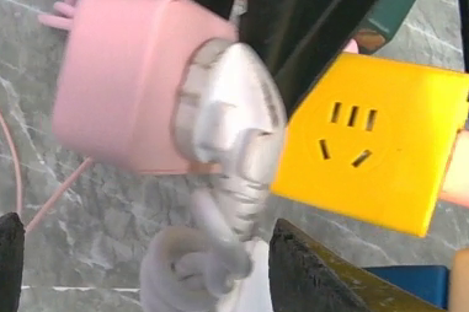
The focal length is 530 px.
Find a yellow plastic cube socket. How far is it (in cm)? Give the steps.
Position in the image: (378, 119)
Edges: (350, 215), (394, 62)
Apparent span = √((394 - 350)² + (215 - 62)²) = 159 px
Real span ≈ 5.6 cm
Distance = focal length · real span / apparent span = 530 · 5.6 / 159 = 18.7 cm
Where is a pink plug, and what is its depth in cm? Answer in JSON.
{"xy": [138, 30], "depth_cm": 12.0}
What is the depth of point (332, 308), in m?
0.090
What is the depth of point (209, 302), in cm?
15.4
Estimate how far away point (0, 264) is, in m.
0.124
